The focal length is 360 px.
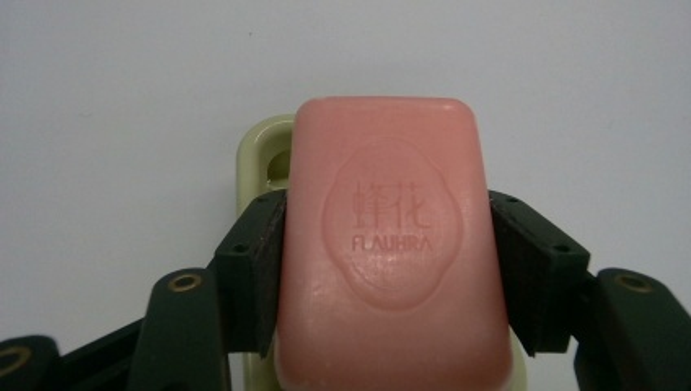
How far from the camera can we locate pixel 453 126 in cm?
8.3

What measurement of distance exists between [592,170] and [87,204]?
24.3cm

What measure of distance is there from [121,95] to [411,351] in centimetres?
19.1

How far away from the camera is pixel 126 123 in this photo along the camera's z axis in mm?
175

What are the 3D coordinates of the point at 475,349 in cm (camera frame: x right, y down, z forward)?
(2.4, 2.9, 6.5)

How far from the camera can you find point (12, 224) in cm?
14.9

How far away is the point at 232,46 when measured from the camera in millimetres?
202

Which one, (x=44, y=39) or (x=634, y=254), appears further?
(x=44, y=39)

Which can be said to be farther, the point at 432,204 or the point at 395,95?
the point at 395,95

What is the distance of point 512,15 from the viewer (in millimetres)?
229

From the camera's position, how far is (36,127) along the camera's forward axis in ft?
0.558

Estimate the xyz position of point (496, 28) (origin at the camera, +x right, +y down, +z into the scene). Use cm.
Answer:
(9.5, -10.6, 22.3)

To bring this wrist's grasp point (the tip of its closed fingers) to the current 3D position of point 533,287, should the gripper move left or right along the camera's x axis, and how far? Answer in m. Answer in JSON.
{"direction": "right", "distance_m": 0.027}

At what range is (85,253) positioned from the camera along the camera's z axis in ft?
0.478

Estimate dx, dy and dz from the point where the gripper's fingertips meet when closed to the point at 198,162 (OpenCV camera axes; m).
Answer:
(-0.080, -0.023, 0.054)

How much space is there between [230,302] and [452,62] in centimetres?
19.1

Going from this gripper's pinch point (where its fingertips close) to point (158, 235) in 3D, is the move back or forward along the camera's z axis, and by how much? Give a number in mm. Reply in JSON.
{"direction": "forward", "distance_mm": 37}

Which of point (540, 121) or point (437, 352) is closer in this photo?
point (437, 352)

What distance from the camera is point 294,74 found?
7.70 inches

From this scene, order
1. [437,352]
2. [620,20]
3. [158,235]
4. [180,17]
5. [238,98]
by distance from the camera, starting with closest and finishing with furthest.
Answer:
[437,352], [158,235], [238,98], [180,17], [620,20]

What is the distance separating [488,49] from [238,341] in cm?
21.5

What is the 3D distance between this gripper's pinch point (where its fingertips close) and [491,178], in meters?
0.089

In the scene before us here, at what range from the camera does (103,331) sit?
133mm

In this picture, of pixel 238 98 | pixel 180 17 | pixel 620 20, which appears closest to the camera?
pixel 238 98

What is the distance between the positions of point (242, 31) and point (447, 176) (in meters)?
0.180

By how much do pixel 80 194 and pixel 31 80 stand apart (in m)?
0.078

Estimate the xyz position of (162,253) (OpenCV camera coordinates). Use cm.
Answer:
(-7.7, 2.4, 14.8)
